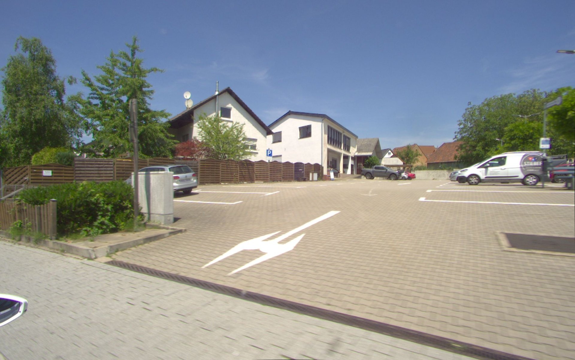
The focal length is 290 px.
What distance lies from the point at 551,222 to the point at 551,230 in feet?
2.56

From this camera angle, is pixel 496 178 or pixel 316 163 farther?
pixel 316 163

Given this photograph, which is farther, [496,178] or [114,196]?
[496,178]

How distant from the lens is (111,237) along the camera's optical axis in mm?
6698

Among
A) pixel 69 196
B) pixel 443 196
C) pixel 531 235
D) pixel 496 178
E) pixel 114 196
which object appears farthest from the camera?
pixel 496 178

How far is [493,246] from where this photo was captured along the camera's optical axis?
4.93 meters

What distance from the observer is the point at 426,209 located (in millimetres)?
8252

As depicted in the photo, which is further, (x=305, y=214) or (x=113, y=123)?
(x=113, y=123)

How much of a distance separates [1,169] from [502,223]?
63.1ft

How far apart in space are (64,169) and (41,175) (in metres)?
1.00

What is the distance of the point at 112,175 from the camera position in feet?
52.9

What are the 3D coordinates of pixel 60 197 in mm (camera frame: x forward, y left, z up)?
(6667, 5154, -253)

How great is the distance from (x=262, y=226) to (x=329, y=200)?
3975mm

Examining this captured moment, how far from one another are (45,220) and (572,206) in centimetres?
1286

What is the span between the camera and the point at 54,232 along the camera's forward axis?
634 cm

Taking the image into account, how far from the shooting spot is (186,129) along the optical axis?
2850cm

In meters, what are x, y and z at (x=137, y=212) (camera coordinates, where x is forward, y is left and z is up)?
(7.42, 3.79, -0.66)

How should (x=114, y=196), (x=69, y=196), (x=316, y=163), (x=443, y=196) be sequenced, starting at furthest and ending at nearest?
(x=316, y=163)
(x=443, y=196)
(x=114, y=196)
(x=69, y=196)

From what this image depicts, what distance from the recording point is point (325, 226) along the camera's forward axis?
271 inches

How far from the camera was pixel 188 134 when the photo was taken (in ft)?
93.0

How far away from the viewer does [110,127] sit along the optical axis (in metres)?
21.9

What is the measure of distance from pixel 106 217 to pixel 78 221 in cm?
63

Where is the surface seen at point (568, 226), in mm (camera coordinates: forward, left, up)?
(6026, -5747, -801)
